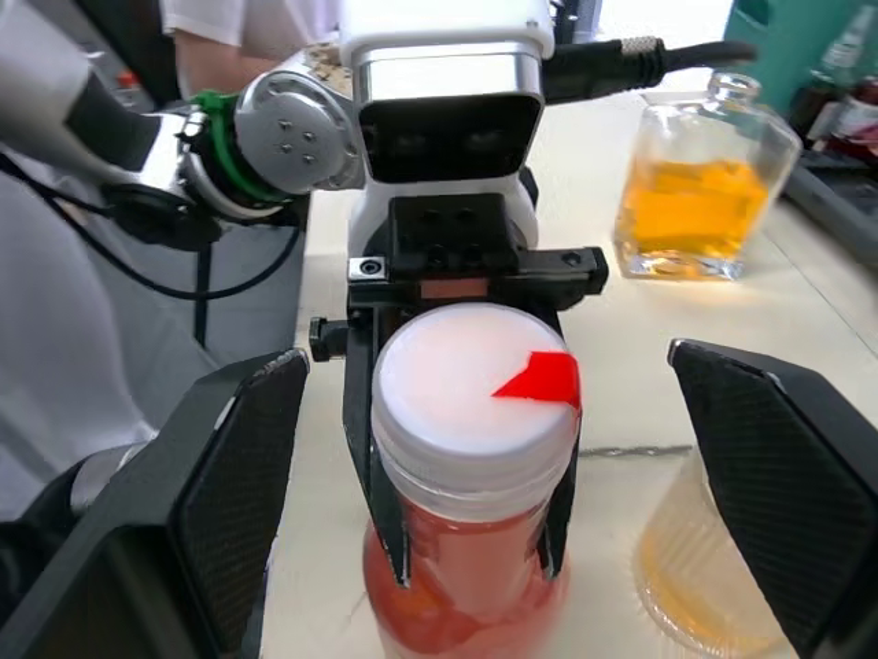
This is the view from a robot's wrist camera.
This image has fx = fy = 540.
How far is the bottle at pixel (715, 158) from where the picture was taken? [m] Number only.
0.356
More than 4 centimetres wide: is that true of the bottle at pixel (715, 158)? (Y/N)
Y
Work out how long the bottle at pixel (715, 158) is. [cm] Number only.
14.2
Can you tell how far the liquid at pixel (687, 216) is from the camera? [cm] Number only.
37.7
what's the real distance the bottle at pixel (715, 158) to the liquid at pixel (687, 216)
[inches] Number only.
1.6
